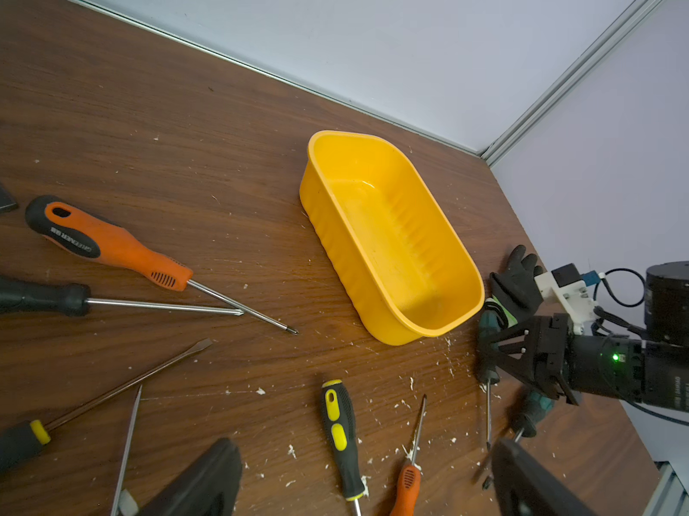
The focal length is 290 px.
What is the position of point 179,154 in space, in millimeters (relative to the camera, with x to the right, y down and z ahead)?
(-167, -97, 316)

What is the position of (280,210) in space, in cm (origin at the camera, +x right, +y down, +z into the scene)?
(-7.1, -4.9, 34.0)

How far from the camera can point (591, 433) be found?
16.18 inches

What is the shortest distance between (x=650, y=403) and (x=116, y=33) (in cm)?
65.2

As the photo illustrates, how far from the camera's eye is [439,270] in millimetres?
362

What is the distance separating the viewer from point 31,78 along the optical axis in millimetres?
285

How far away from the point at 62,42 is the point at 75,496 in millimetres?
380

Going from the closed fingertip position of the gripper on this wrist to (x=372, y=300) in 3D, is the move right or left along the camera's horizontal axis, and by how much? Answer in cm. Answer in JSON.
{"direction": "right", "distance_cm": 2.2}

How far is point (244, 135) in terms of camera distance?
1.235 feet

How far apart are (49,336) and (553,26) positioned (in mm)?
833

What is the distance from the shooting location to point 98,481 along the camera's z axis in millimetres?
170

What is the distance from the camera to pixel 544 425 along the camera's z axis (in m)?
0.366

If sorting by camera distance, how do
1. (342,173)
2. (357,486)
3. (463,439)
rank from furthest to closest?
1. (342,173)
2. (463,439)
3. (357,486)

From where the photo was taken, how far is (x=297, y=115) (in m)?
0.452

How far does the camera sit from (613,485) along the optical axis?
376mm

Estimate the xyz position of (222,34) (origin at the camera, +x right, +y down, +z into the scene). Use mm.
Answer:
(-167, -290, 439)

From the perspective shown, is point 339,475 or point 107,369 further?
point 339,475

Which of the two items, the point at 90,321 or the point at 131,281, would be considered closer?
the point at 90,321

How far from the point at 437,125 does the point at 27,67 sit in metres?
0.640

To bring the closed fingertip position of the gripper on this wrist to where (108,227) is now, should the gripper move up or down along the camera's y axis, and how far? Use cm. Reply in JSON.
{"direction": "up", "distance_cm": 7.6}

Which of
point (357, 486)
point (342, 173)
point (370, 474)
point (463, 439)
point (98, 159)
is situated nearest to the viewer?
point (357, 486)

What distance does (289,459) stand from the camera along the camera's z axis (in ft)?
0.712

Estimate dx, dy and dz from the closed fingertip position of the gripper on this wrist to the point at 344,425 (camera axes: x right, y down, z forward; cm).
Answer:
(-0.6, 7.0, 13.4)

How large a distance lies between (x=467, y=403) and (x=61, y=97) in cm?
49.6

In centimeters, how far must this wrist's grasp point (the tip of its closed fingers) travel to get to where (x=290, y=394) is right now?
16.7

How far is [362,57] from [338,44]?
1.85 inches

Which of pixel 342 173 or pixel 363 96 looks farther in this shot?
pixel 363 96
